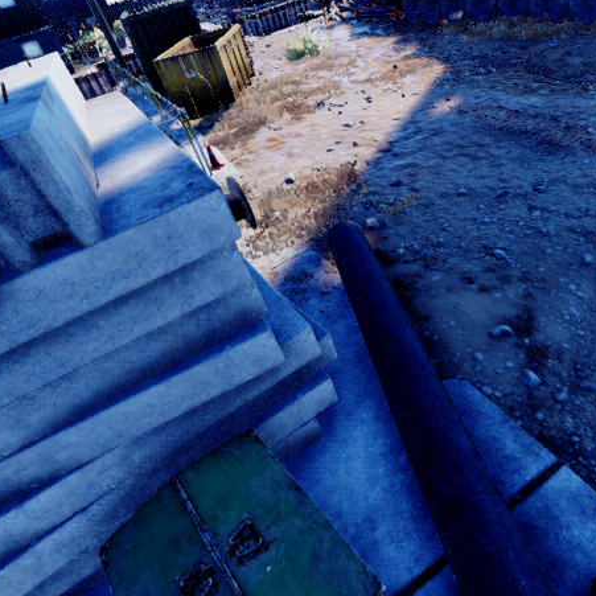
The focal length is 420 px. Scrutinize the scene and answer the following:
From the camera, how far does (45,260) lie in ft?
6.84

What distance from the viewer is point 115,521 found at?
3.00 meters

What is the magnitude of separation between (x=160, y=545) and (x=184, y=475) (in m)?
0.39

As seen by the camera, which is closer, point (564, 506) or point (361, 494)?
point (564, 506)

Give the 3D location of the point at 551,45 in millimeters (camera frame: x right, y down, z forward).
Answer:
(6584, -6543, 10270)

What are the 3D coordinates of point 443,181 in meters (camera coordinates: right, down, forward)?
(2.32, -1.84, 6.47)

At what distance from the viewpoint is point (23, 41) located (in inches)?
1091

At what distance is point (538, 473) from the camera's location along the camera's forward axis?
2.90 meters

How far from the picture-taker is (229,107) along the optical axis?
1261 cm

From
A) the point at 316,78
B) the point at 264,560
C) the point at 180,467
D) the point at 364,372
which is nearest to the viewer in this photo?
the point at 264,560

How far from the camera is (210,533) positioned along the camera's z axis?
2.41m

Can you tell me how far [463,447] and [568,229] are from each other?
336 centimetres

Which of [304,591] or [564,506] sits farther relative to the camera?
[564,506]

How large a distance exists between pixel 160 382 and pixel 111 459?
0.63 metres

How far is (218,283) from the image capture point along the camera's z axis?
250 cm

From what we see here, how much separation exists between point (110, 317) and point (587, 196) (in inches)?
221

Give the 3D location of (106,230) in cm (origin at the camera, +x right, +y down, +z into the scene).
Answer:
(-91, -32, 217)

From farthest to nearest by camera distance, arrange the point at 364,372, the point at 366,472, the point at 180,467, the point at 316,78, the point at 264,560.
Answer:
the point at 316,78, the point at 364,372, the point at 366,472, the point at 180,467, the point at 264,560

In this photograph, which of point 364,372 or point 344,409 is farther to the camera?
point 364,372

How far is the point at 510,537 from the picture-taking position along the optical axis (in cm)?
231

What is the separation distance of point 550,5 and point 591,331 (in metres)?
13.2

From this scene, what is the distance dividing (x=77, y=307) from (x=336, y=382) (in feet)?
8.22

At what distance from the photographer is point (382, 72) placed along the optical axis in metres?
12.0
